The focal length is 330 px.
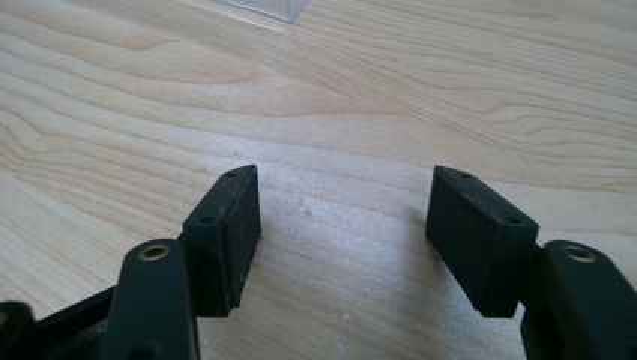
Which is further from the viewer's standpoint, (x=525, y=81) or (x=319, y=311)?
(x=525, y=81)

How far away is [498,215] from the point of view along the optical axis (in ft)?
0.220

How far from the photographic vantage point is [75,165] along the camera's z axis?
12.0 cm

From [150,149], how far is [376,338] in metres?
0.103

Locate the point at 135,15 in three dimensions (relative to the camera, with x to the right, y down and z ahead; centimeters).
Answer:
(-9.1, -8.2, 16.2)

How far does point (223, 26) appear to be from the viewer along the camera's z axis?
15.9 cm

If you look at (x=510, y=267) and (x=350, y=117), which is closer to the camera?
(x=510, y=267)

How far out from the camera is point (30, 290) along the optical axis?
0.099 m

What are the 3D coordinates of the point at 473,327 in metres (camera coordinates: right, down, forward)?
(0.045, 0.043, 0.094)

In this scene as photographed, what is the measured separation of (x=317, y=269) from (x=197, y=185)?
0.171 feet

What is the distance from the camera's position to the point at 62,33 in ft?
0.511

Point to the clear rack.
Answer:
(272,8)

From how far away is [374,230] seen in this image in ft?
0.356

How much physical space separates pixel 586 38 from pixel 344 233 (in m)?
0.157

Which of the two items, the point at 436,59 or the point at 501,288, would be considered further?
the point at 436,59

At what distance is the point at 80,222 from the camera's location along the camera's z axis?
0.109 metres

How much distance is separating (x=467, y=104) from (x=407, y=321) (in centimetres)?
9.2

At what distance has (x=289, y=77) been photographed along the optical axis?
0.142 m
